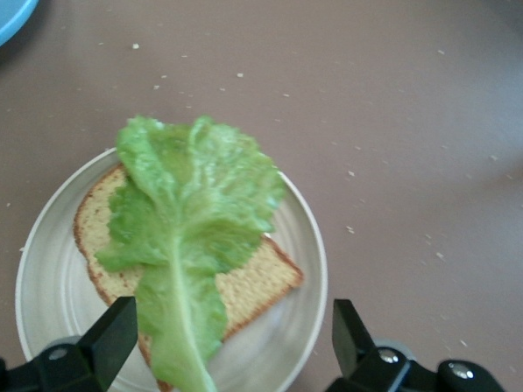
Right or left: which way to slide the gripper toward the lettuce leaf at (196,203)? left
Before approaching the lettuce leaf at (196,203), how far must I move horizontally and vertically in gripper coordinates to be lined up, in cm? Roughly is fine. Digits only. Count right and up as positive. -3, 4
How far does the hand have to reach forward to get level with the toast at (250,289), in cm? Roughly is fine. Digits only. 6
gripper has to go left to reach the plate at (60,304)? Yes
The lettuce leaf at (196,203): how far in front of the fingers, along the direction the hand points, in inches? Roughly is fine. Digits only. 2
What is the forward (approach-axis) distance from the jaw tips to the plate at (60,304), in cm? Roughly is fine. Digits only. 5
